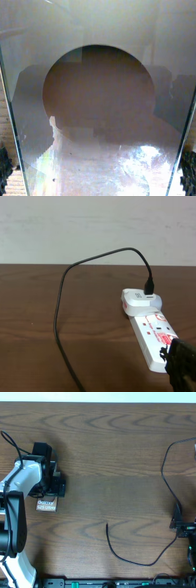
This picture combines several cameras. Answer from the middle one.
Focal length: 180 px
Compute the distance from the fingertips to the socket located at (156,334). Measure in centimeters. 24.9
